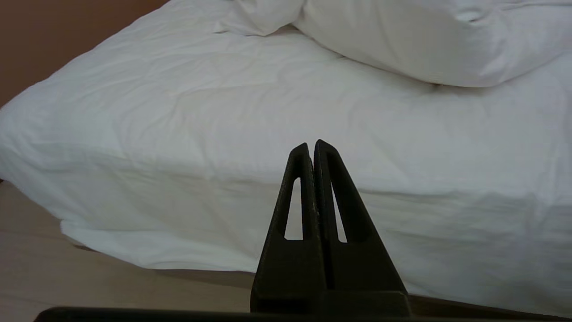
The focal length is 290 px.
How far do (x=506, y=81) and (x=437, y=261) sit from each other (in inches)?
12.75

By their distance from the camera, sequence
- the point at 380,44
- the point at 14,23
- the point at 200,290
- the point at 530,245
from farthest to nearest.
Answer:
the point at 14,23, the point at 200,290, the point at 380,44, the point at 530,245

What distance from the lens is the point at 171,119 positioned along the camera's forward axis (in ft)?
1.577

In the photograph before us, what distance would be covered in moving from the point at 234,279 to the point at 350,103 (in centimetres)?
62.7

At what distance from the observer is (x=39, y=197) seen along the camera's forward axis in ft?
2.007

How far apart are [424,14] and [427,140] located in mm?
163

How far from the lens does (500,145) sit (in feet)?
1.287

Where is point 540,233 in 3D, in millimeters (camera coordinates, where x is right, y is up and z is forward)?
(329, -85, 374)

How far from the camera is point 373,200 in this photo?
0.404 metres

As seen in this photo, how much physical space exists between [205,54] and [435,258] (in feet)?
1.940

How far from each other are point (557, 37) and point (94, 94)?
802mm

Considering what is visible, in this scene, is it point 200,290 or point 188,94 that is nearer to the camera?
point 188,94

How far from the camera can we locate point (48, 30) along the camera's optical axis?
1346 millimetres

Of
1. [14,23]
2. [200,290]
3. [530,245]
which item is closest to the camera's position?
[530,245]

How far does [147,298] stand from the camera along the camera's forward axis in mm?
836

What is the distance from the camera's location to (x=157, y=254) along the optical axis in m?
0.582

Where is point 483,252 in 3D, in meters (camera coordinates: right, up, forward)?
(0.281, -0.121, 0.412)

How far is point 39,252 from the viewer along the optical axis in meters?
0.971

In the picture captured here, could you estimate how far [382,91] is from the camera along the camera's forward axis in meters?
0.493

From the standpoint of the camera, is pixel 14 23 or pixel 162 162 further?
pixel 14 23

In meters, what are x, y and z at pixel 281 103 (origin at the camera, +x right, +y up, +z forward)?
(-0.006, 0.103, 0.483)

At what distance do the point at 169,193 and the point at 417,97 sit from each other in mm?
438

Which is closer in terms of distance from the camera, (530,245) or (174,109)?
(530,245)
